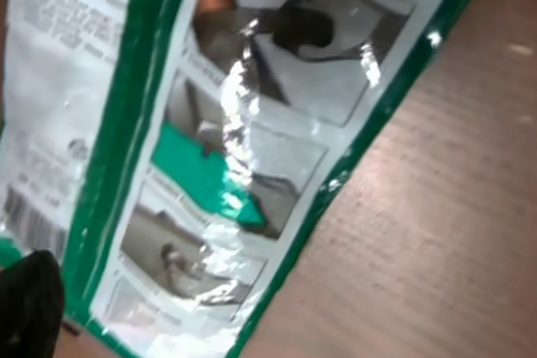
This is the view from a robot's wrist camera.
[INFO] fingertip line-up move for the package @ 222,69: left: 2 centimeters and up: 3 centimeters
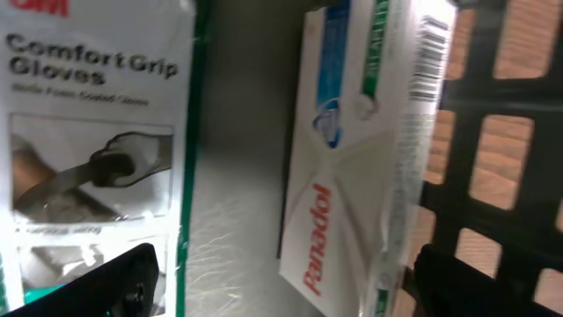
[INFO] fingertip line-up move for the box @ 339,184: right: 2 centimeters and up: 2 centimeters
